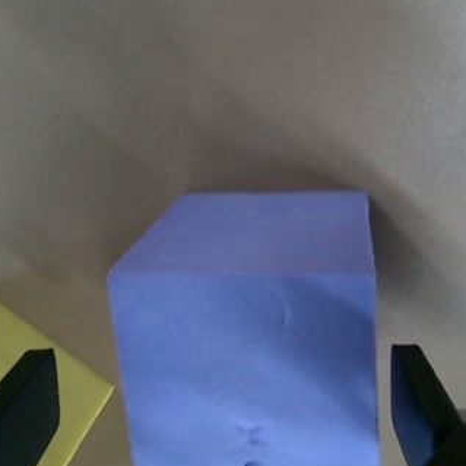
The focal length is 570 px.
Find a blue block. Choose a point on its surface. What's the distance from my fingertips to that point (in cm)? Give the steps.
Where the fingertips would meet: pixel (225, 357), depth ≈ 16.4 cm
Blue block: pixel (244, 295), depth ≈ 12.4 cm
Forward = object depth - fingertip depth = 12.4 - 16.4 = -4.0 cm
Right of the fingertips ≈ 0.7 cm
Down from the fingertips ≈ -2.8 cm
Total distance = √(forward² + right² + down²) = √((-4.0)² + 0.7² + (-2.8)²) = 4.9 cm
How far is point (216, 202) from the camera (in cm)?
17.1
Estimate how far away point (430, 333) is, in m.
0.18
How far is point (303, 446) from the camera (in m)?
0.13
